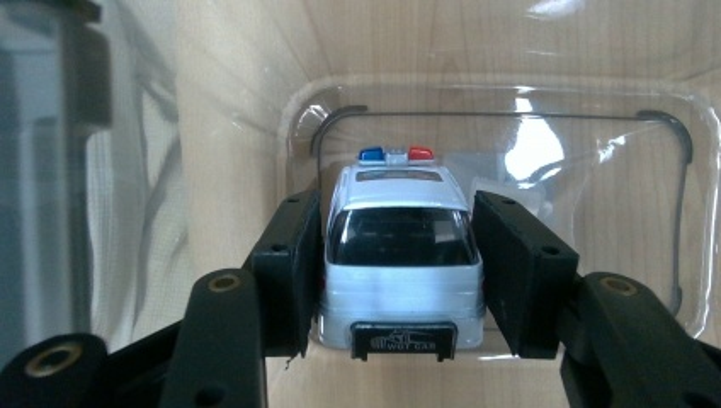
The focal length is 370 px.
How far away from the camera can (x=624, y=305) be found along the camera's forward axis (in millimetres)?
64

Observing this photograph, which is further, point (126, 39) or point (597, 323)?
point (126, 39)

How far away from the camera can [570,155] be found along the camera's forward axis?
6.58 inches

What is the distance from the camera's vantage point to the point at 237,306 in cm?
6.2

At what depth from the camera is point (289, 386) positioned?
0.176 meters

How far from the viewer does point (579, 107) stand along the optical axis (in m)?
0.166

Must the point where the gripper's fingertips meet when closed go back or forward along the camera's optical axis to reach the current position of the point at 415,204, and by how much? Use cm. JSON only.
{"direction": "back", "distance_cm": 2.4}

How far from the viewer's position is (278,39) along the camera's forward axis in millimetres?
166

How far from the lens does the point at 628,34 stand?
6.48 inches

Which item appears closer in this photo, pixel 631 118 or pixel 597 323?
pixel 597 323

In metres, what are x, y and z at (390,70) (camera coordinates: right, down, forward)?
(0.014, -0.060, 0.166)

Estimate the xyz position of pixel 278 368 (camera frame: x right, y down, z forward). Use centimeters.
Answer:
(-3.9, 7.9, 17.6)

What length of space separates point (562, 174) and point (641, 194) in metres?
0.039

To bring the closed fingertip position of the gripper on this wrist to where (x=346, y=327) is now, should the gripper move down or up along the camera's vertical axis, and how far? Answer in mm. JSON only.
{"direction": "down", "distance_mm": 22}

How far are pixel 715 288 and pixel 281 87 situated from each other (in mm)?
222

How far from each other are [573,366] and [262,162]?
0.140 metres

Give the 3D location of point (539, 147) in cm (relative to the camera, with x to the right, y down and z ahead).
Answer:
(8.1, -2.5, 16.7)

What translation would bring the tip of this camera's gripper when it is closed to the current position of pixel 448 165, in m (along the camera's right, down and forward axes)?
(0.031, -0.023, 0.054)

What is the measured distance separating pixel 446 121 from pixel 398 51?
0.124 ft

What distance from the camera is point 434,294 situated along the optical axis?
8.5 cm

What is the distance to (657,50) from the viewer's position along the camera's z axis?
0.165 meters

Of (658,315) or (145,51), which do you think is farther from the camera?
(145,51)

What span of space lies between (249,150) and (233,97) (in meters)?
0.025

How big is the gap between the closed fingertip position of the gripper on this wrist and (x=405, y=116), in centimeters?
7.2

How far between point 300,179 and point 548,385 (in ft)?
0.504
